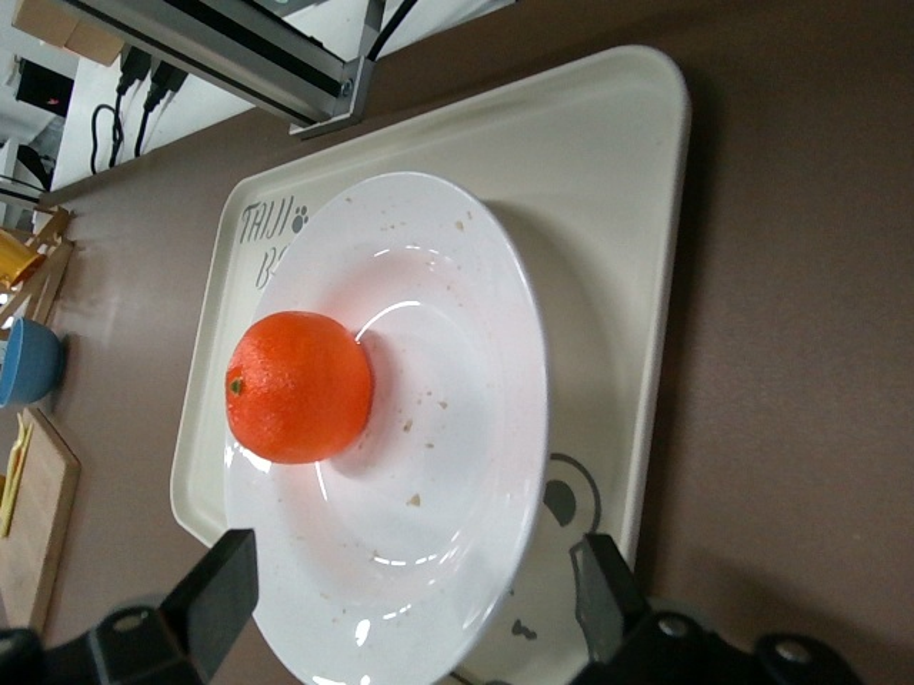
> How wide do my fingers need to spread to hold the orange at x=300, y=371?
Approximately 6.8 centimetres
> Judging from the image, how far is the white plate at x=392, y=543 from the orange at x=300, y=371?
Approximately 8.9 centimetres
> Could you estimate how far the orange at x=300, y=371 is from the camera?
Approximately 24.8 centimetres
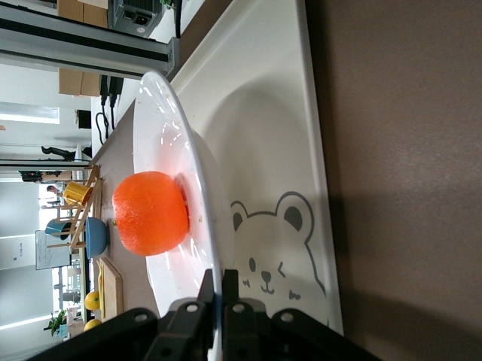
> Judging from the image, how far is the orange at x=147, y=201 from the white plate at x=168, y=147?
Approximately 5.0 centimetres
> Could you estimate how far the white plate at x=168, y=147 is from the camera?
Approximately 24.8 centimetres
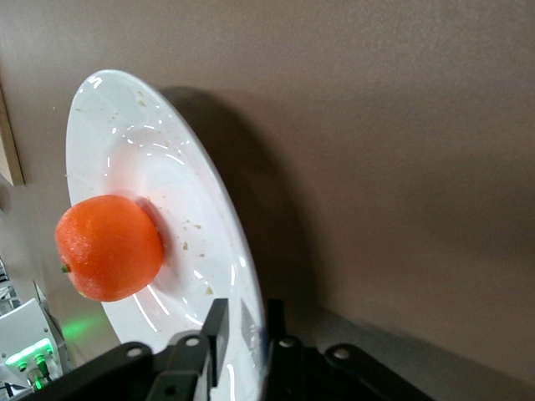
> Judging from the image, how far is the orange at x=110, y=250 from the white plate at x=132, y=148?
Approximately 6.5 centimetres
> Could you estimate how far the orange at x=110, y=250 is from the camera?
Approximately 19.6 centimetres
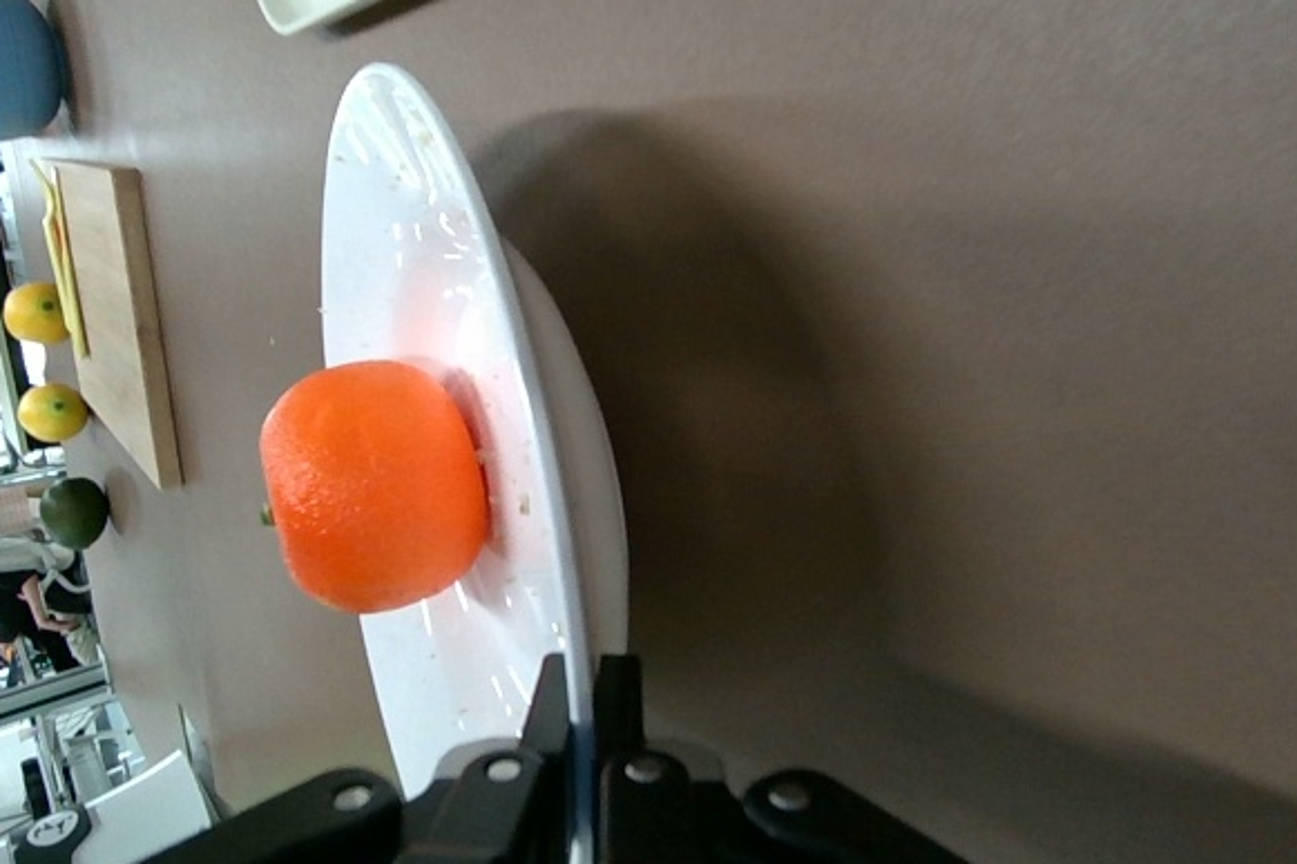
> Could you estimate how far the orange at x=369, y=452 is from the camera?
Approximately 22.3 centimetres
